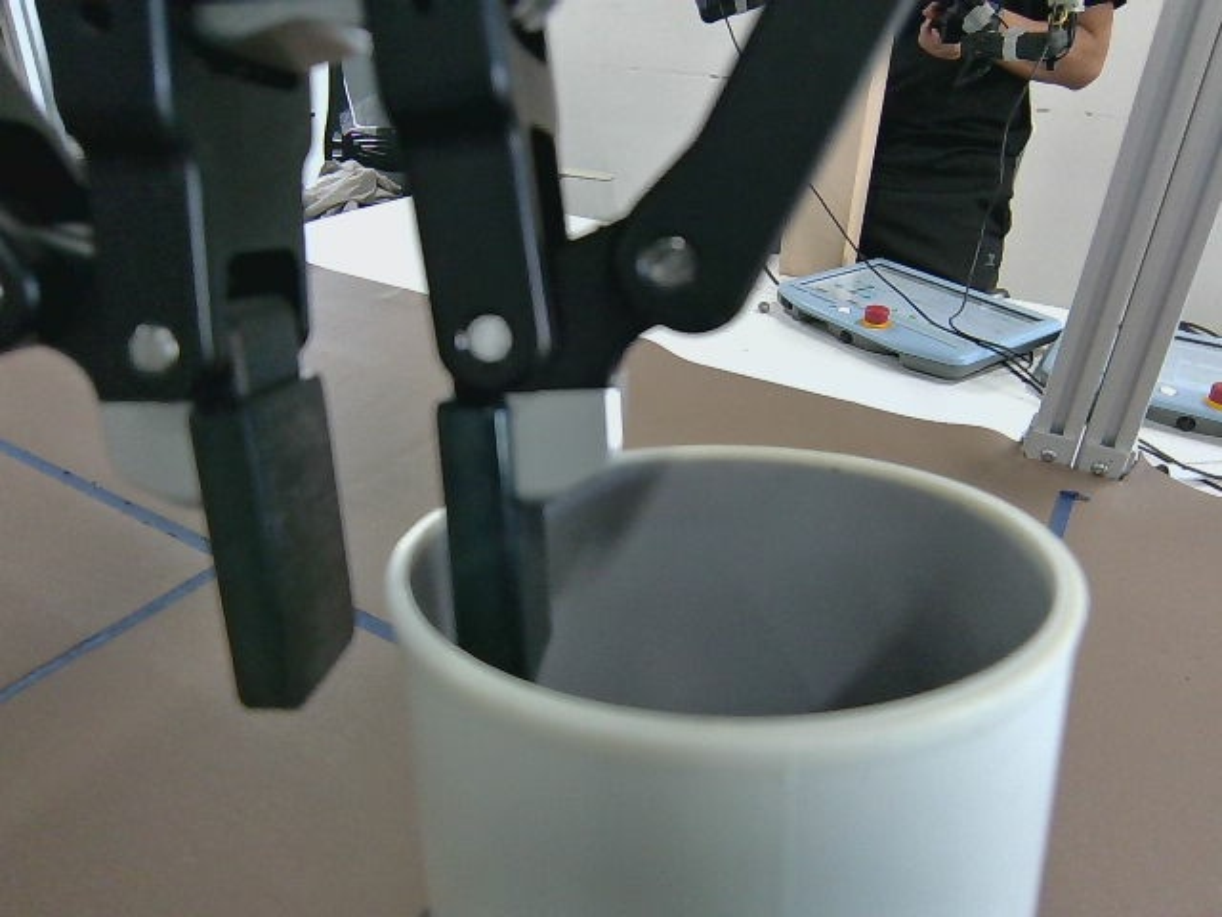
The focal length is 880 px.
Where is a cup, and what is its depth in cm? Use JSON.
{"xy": [804, 755], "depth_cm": 8.5}
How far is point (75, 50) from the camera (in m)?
0.099
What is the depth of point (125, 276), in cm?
10.8
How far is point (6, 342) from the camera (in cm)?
11.6
